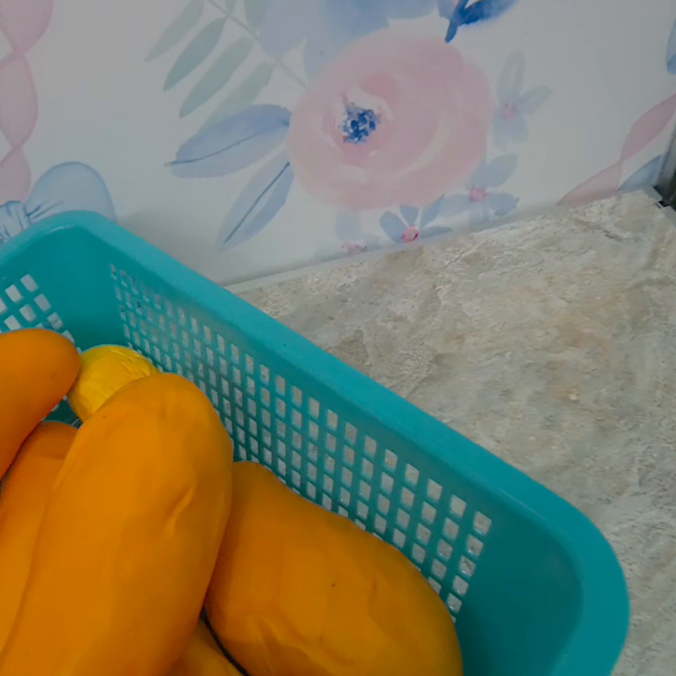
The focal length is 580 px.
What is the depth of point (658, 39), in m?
0.40
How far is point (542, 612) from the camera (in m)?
0.20
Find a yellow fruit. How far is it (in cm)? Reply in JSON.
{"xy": [109, 364], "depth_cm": 35.2}
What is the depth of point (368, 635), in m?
0.23
